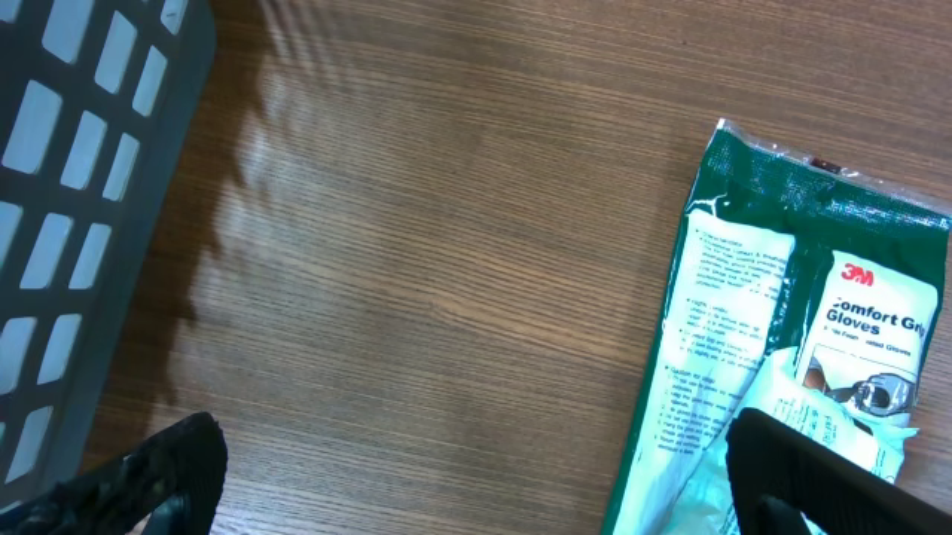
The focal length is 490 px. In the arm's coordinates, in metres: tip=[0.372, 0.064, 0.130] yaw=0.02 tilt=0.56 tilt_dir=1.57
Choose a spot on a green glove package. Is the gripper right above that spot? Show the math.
Green glove package: at (808, 275)
Where the gripper would land: (471, 367)
Gap right in the picture ≈ 0.162 m
Gap up in the picture ≈ 0.045 m
Picture right, in the arm's axes = (cos(yaw), sin(yaw)) = (cos(0.02), sin(0.02)) = (1.000, 0.020)
Picture up, in the arm's axes = (-sin(yaw), cos(yaw)) = (-0.020, 1.000)
Move = gap right · picture right + gap up · picture up = 0.162 · (1.000, 0.020) + 0.045 · (-0.020, 1.000) = (0.161, 0.048) m
New position = tip + move = (0.372, 0.064) + (0.161, 0.048) = (0.533, 0.112) m
Length of the move = √(0.161² + 0.048²) = 0.168 m
Lined up (within 0.02 m)? 0.168 ≥ 0.02, so no
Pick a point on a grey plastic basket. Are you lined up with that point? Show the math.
Grey plastic basket: at (104, 58)
Where the gripper would land: (471, 367)
Gap right in the picture ≈ -0.128 m
Gap up in the picture ≈ 0.112 m
Picture right, in the arm's axes = (cos(yaw), sin(yaw)) = (cos(0.02), sin(0.02)) = (1.000, 0.020)
Picture up, in the arm's axes = (-sin(yaw), cos(yaw)) = (-0.020, 1.000)
Move = gap right · picture right + gap up · picture up = -0.128 · (1.000, 0.020) + 0.112 · (-0.020, 1.000) = (-0.130, 0.109) m
New position = tip + move = (0.372, 0.064) + (-0.130, 0.109) = (0.242, 0.173) m
Length of the move = √((-0.130)² + 0.109²) = 0.170 m
Lined up (within 0.02 m)? 0.170 ≥ 0.02, so no
